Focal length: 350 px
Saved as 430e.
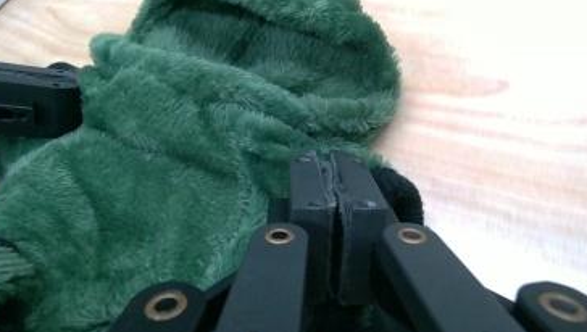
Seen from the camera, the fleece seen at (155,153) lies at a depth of 0.117 m.
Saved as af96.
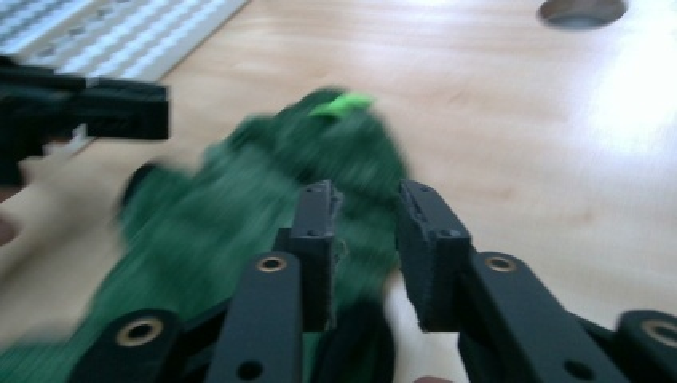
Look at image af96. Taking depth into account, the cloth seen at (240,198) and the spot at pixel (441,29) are 0.198 m apart.
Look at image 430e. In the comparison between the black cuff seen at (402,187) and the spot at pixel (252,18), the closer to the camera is the black cuff seen at (402,187).
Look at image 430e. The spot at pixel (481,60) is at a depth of 0.126 m.
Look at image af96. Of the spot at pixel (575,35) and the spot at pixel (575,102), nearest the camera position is the spot at pixel (575,102).
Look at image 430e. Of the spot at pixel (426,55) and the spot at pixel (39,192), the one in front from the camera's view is the spot at pixel (39,192).
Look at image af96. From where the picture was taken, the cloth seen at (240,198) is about 0.174 m away.
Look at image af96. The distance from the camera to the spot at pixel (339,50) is 0.281 m.
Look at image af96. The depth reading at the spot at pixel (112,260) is 0.210 m.
